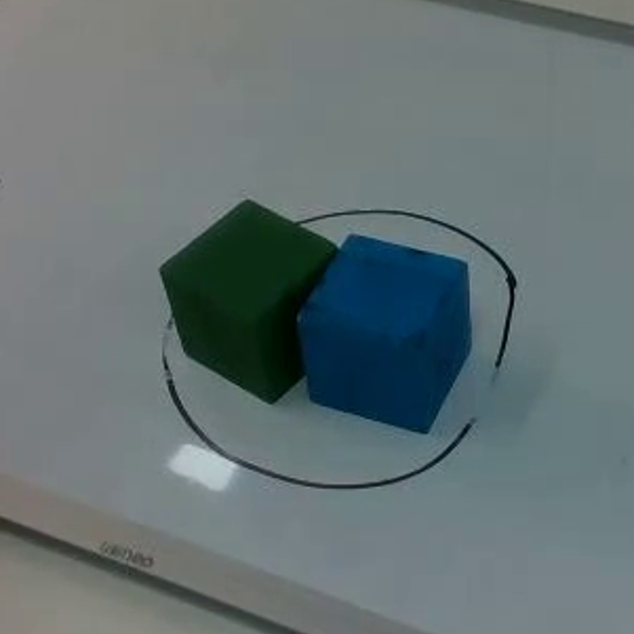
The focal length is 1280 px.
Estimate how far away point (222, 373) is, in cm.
51.2
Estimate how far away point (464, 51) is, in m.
0.661
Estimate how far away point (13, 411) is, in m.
0.508
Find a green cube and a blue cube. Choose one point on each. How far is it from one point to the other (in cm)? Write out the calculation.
Green cube: at (239, 285), depth ≈ 47.7 cm
Blue cube: at (384, 323), depth ≈ 45.4 cm
Gap in the image plane ≈ 5.7 cm
Depth gap = 47.7 − 45.4 = 2.3 cm
Distance = √(gap in the image plane² + depth gap²) = √(5.7² + 2.3²) = 6.1 cm
